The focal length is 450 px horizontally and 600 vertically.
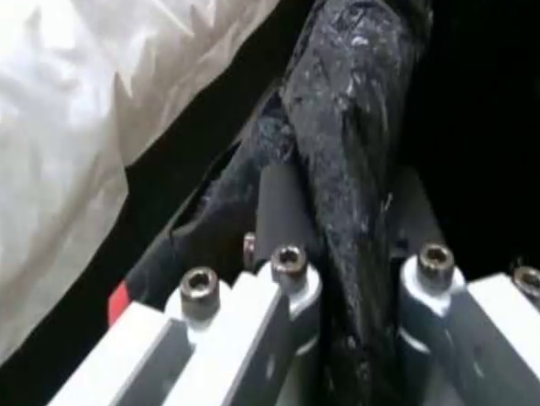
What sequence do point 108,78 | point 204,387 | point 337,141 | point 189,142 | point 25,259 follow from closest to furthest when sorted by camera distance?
point 204,387
point 337,141
point 25,259
point 108,78
point 189,142

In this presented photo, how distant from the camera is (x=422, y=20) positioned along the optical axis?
124 mm

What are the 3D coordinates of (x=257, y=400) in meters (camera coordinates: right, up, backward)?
(-0.002, -0.025, -0.079)

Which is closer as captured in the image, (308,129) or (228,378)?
(228,378)

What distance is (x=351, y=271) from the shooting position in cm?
9.6

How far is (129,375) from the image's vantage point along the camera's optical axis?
0.08 m

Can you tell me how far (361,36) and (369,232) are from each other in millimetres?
41

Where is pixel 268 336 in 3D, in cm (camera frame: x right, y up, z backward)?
(0.0, -1.8, -8.3)

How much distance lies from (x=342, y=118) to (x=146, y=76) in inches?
18.51

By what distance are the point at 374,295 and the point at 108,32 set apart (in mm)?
471

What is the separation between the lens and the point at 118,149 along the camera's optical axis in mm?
492

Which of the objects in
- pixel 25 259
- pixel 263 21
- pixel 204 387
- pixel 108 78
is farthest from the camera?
pixel 263 21

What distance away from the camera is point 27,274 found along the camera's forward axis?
419 mm

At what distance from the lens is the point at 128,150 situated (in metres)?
0.53

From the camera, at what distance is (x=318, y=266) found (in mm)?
102

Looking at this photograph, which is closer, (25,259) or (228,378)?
(228,378)

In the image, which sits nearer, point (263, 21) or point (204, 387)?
point (204, 387)

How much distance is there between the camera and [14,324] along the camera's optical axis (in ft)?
1.38

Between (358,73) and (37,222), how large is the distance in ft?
1.26

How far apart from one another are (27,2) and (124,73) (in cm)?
10.6

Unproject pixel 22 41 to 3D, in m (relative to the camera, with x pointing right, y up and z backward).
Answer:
(-0.229, 0.112, -0.416)

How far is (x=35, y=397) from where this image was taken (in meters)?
0.46

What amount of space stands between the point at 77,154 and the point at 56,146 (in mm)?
21
